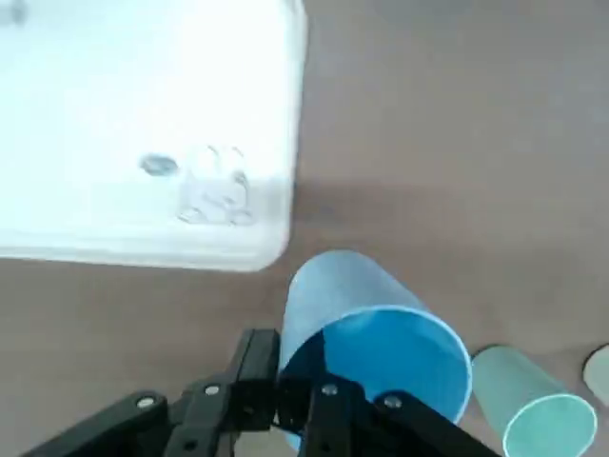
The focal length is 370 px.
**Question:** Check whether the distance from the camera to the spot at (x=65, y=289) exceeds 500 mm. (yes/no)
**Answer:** no

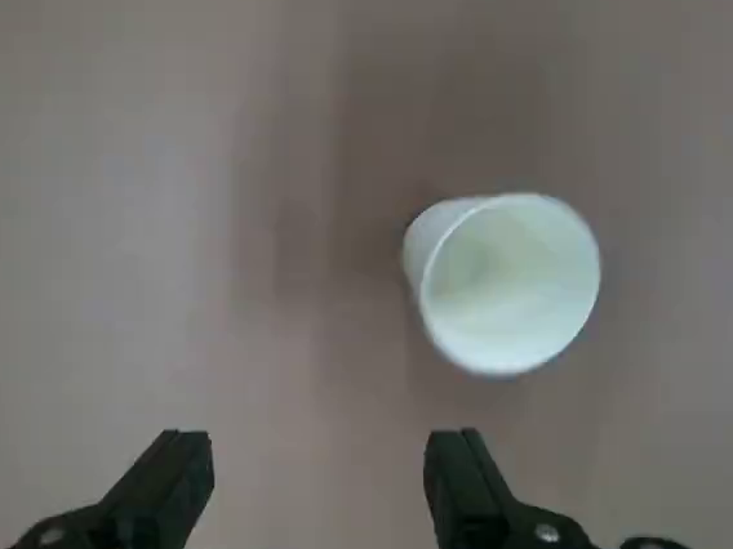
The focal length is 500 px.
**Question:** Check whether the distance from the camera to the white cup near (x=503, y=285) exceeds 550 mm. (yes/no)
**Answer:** no

